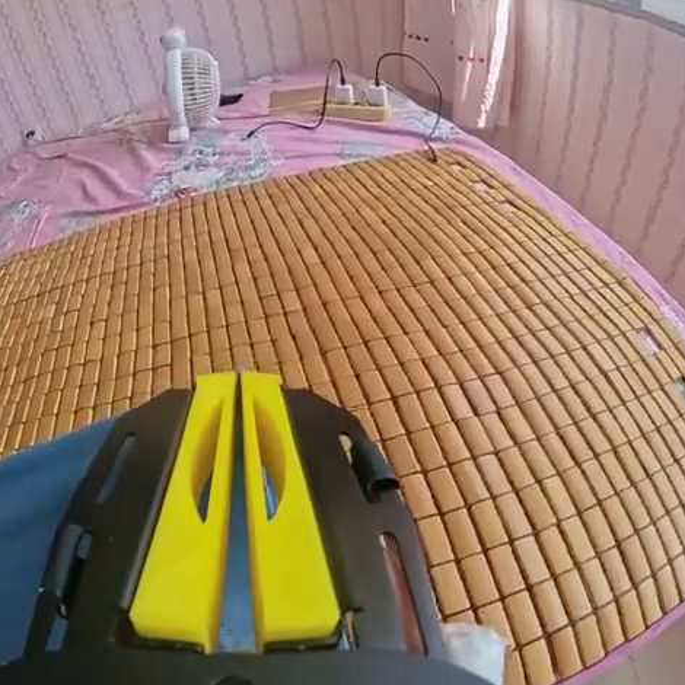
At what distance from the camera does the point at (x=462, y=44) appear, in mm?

Approx. 1205 millimeters

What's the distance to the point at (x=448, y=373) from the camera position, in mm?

Approx. 410 millimeters

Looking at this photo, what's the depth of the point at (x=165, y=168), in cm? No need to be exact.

Approx. 84 centimeters

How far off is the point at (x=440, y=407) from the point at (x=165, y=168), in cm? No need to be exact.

Approx. 82 centimeters

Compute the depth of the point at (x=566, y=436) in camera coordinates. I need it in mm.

Approx. 360 millimeters

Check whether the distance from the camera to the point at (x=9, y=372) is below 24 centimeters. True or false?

False

